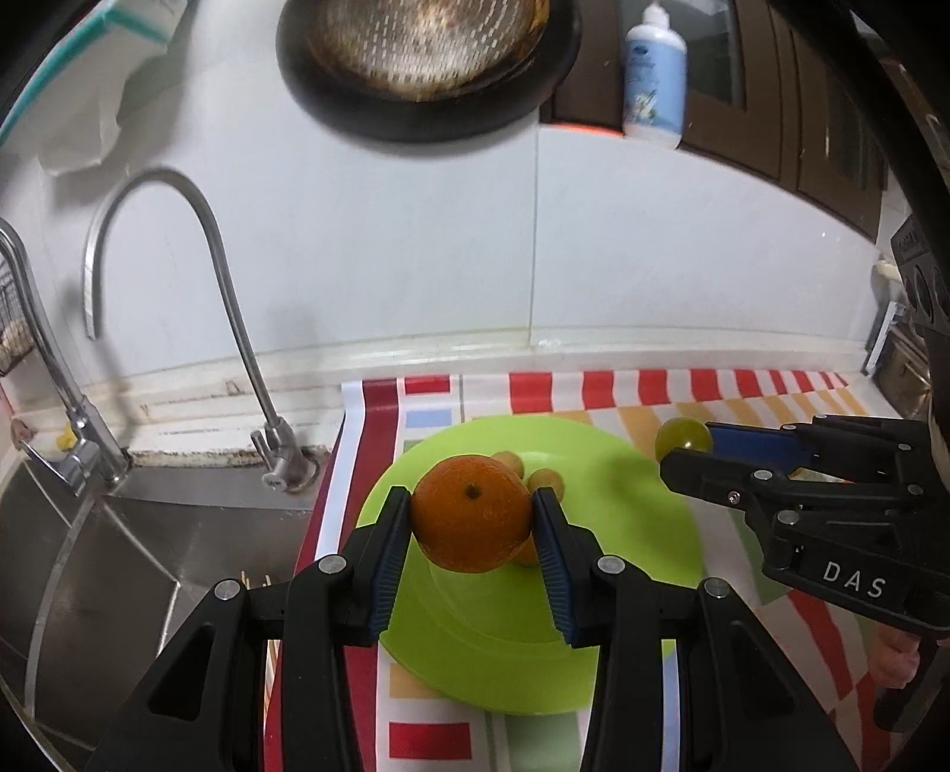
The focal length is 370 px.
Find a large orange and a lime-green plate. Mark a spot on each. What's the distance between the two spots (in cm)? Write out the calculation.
Large orange: pixel (469, 518), depth ≈ 10.1 cm
Lime-green plate: pixel (476, 636), depth ≈ 16.6 cm
Difference across the image ≈ 9.1 cm
Depth difference = 16.6 - 10.1 = 6.5 cm
Distance = sqrt(difference across the image^2 + depth difference^2) = sqrt(9.1^2 + 6.5^2) = 11.2 cm
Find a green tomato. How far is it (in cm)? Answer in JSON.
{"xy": [687, 432], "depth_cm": 14.0}
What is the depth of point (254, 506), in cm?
26.3
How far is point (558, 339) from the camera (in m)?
0.34
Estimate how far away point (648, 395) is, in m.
0.34
